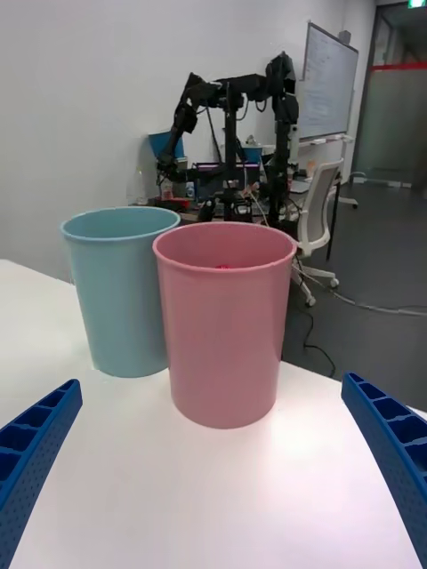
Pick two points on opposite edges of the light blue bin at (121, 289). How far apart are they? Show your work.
Real size ≈ 26.2 cm
Opposite edges: (106, 373), (122, 208)
Size in the image = √((122 - 106)² + (373 - 208)²) = 166 px
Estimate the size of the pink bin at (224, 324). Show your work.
Real size ≈ 26.7 cm
Opposite edges: (200, 424), (228, 221)
Size in the image = √((228 - 200)² + (424 - 221)²) = 205 px
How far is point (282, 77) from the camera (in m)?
0.800
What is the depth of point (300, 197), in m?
2.178
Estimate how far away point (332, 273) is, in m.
2.630
